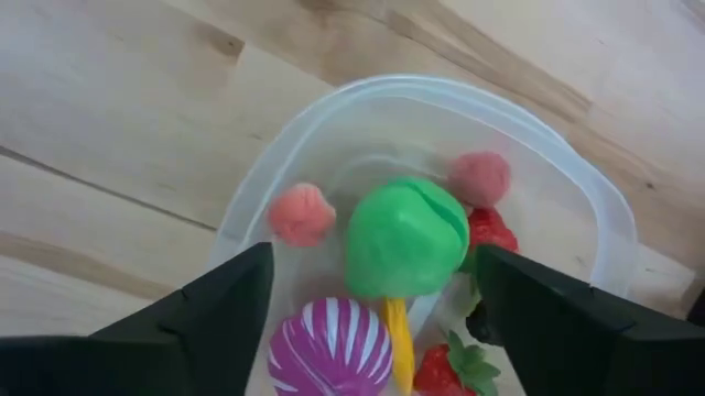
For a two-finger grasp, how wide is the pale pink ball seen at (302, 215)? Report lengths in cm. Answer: Around 2.6 centimeters across.
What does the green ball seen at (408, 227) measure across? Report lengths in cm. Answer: I'd put it at 5.0 centimeters.
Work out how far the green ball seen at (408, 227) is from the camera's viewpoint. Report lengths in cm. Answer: The camera is 14.0 centimeters from the green ball seen at (408, 227).
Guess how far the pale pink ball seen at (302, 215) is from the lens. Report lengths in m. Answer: The camera is 0.144 meters from the pale pink ball seen at (302, 215).
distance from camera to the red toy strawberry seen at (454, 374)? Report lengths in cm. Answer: Around 18.8 centimeters.
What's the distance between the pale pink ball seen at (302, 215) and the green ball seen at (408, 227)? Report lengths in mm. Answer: Estimated: 42 millimeters.
